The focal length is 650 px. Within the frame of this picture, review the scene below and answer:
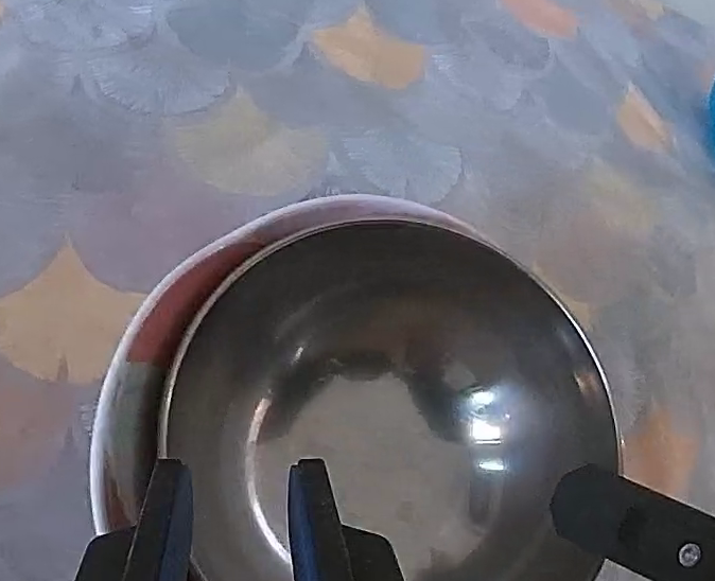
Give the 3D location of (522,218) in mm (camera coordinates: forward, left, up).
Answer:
(277, -72, 31)

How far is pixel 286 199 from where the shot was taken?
0.229 m

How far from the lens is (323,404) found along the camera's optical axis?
155 mm

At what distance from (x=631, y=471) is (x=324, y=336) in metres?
0.181

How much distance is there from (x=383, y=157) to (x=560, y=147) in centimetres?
10.6

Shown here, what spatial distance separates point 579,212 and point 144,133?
198 mm

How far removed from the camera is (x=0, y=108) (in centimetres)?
19.5

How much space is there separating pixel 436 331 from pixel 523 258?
117mm

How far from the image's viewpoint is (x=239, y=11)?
0.252 m

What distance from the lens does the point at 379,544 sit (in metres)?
0.094

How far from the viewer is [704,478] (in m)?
0.285

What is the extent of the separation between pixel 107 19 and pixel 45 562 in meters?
0.196

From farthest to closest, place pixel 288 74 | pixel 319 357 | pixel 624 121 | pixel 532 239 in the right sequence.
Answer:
pixel 624 121, pixel 532 239, pixel 288 74, pixel 319 357

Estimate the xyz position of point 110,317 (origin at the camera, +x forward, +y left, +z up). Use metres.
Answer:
(0.189, 0.075, -0.008)

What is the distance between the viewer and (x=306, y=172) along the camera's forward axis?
9.29 inches

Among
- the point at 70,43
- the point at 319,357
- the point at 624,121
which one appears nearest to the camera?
the point at 319,357

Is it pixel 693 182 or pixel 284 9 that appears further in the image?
pixel 693 182

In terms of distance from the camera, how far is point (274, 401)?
5.83 inches

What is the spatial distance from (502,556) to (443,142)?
0.567ft

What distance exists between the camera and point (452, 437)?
0.545ft

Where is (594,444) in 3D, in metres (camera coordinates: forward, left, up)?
(0.162, -0.064, -0.040)

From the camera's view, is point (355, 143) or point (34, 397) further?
point (355, 143)

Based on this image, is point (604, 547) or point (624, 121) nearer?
point (604, 547)
